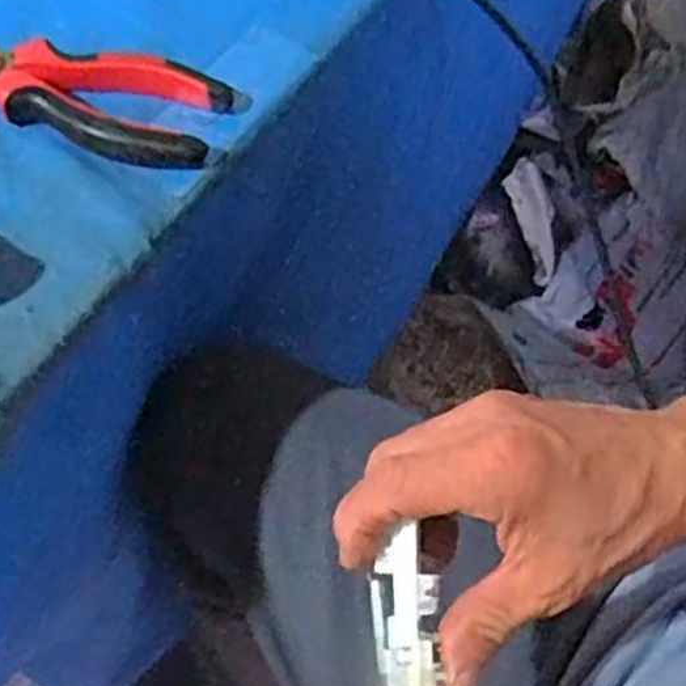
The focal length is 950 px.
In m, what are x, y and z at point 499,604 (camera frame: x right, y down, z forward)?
(0.055, 0.092, 0.331)

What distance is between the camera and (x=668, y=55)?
101.8cm

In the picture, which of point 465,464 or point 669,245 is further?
point 669,245

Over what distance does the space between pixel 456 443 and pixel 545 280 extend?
828 millimetres

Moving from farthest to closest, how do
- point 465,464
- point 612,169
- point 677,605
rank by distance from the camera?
point 612,169 → point 677,605 → point 465,464

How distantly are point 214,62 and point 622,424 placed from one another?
0.959 ft

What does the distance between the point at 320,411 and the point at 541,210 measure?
24.35 inches

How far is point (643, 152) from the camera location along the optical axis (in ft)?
3.475

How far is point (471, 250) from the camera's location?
46.88 inches

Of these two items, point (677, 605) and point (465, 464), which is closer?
point (465, 464)

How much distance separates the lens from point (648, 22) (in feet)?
3.278

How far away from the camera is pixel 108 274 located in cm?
42.7

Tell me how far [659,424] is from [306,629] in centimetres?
23.9

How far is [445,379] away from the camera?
0.998m

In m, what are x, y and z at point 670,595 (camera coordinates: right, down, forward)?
(0.149, 0.114, 0.422)

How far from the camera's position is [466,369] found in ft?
3.271

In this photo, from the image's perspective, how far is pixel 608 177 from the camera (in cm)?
107.0

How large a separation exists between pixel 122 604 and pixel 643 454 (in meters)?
0.443

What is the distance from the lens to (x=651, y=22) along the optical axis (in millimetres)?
1001

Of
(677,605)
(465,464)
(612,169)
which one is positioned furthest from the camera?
(612,169)

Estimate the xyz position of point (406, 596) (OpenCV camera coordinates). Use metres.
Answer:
(0.023, 0.089, 0.333)

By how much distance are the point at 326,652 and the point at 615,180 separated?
74.2cm
